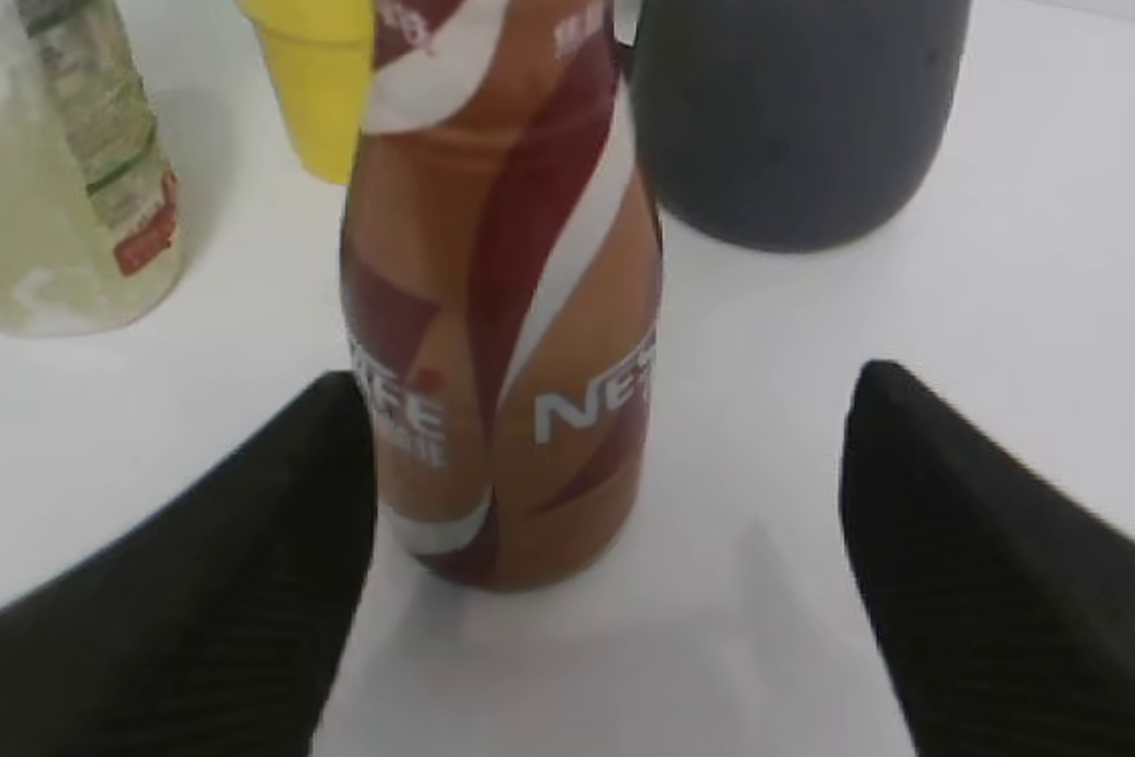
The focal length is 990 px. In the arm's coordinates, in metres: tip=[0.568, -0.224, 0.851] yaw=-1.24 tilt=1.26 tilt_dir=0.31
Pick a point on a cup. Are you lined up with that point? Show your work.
Cup: pixel (806, 9)
Spot straight below the gripper: (586, 741)
Gap right in the picture ≈ 0.047 m
Gap up in the picture ≈ 0.128 m
Picture right, in the arm's axes = (cos(yaw), sin(yaw)) = (cos(-1.24), sin(-1.24)) = (0.325, -0.946)
Picture up, in the arm's axes = (-sin(yaw), cos(yaw)) = (0.946, 0.325)
Move = gap right * picture right + gap up * picture up = 0.047 * (0.325, -0.946) + 0.128 * (0.946, 0.325) = (0.136, -0.003) m
New position = tip + move = (0.568, -0.224) + (0.136, -0.003) = (0.704, -0.227) m
Length of the move = sqrt(0.136^2 + (-0.003)^2) = 0.136 m
Lined up (within 0.02 m)? 0.136 >= 0.02, so no
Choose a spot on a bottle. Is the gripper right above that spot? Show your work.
Bottle: pixel (501, 235)
Spot straight below the gripper: (586, 741)
Gap right in the picture ≈ -0.016 m
Gap up in the picture ≈ 0.032 m
Picture right, in the arm's axes = (cos(yaw), sin(yaw)) = (cos(-1.24), sin(-1.24)) = (0.325, -0.946)
Picture up, in the arm's axes = (-sin(yaw), cos(yaw)) = (0.946, 0.325)
Move = gap right * picture right + gap up * picture up = -0.016 * (0.325, -0.946) + 0.032 * (0.946, 0.325) = (0.025, 0.026) m
New position = tip + move = (0.568, -0.224) + (0.025, 0.026) = (0.593, -0.198) m
Length of the move = sqrt(0.025^2 + 0.026^2) = 0.036 m
Lined up (within 0.02 m)? 0.036 >= 0.02, so no
